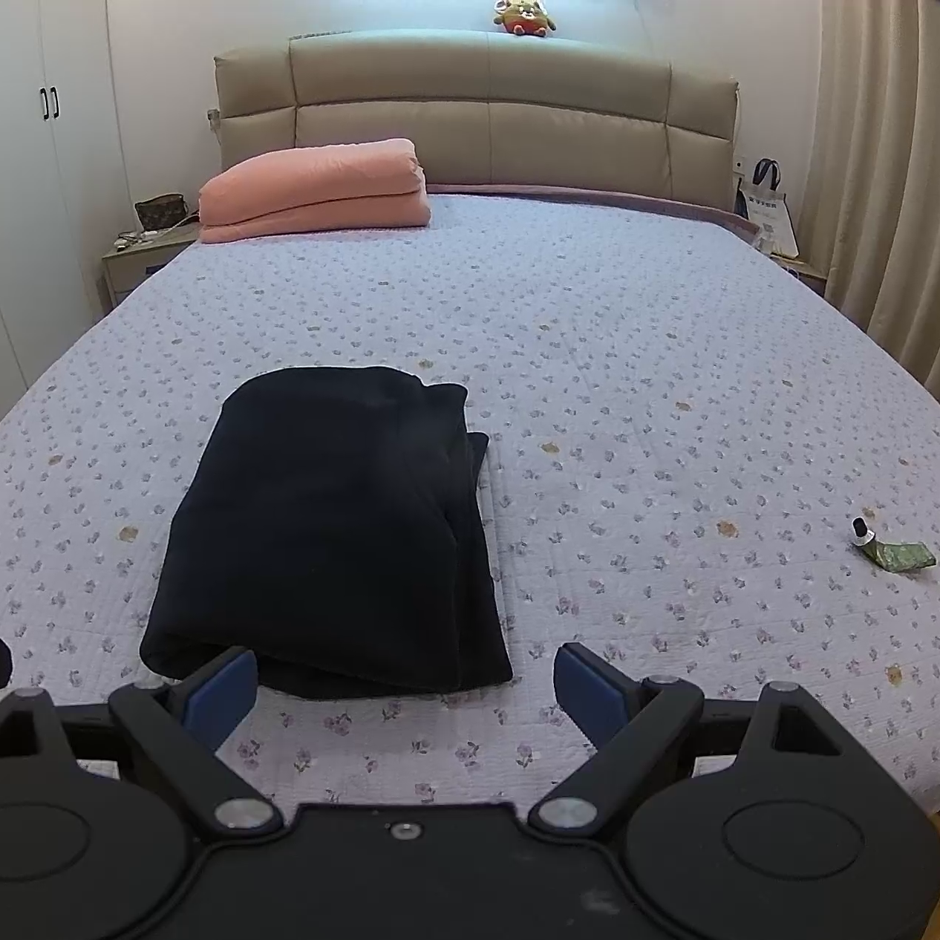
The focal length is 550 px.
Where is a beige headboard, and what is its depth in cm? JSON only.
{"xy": [491, 108], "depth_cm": 149.6}
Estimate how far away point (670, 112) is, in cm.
144.9
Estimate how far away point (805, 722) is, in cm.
7.0
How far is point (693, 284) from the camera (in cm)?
103.1
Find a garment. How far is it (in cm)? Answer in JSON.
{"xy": [326, 544], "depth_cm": 37.0}
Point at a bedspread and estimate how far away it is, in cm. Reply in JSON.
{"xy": [693, 427], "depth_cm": 59.6}
